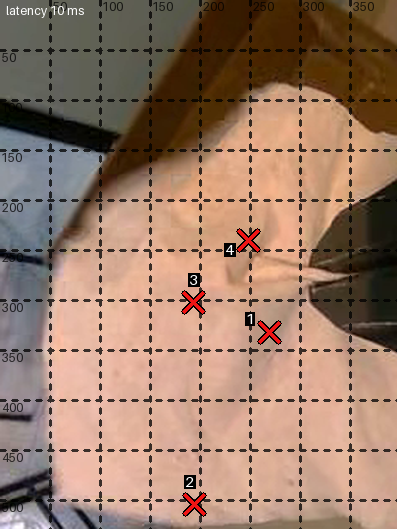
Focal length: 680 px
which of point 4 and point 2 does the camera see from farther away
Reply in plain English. Point 2 sits farther back.
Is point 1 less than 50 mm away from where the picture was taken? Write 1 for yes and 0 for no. 0
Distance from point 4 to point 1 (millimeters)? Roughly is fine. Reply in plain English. About 17 mm apart.
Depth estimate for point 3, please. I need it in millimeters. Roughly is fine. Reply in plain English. Somewhere near 124 mm.
